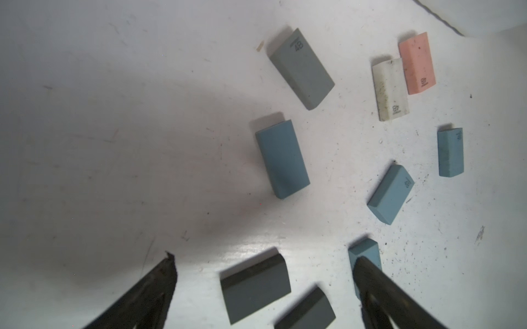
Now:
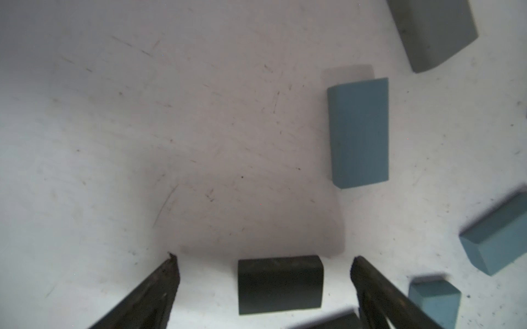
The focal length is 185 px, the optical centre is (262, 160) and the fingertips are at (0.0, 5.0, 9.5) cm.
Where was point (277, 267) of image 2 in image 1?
[252, 273]
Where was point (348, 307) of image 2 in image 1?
[312, 284]
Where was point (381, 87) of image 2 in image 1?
[288, 125]
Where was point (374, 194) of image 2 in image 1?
[306, 195]
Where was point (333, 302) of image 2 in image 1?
[300, 285]
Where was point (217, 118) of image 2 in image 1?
[177, 175]
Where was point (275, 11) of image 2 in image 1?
[206, 91]
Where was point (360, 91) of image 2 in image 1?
[276, 132]
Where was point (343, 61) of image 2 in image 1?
[261, 112]
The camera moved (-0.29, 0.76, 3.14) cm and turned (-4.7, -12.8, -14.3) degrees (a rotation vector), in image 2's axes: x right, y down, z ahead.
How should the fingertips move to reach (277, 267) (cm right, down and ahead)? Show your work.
Same point in image 1: (252, 273)
Lens distortion: small
Without the rotation = (252, 273) rotated by (4.7, 12.8, 14.3) degrees = (268, 252)
Shift in y = 252 - 267 = -15 px
Pixels from centre = 252 - 160 = 92 px
Depth = (focal length * move down - pixels from centre * move ahead) / shift = (185 * 0.76 - 92 * 3.14) / (-15) = (140.6 - 288.88) / (-15) = -148.28 / (-15) = 9.9 cm
Right of the camera ≈ 0.8 cm
Down from the camera ≈ 5.3 cm
From the fingertips = (right, down, depth) - fingertips = (0.8, 5.3, 9.9) - (0.0, 5.0, 9.5) = (0.8, 0.3, 0.4) cm
Is that point where the fingertips would close? yes
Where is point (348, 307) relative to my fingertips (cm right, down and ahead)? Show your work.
Same point in image 1: (312, 284)
Lens distortion: small, but non-square pixels can throw off triangulation
Depth by eye ≈ 11.3 cm
Right of the camera ≈ 5.3 cm
Down from the camera ≈ 8.4 cm
From the fingertips = (right, down, depth) - fingertips = (5.3, 8.4, 11.3) - (0.0, 5.0, 9.5) = (5.3, 3.4, 1.8) cm
Is that point where the fingertips would close? no
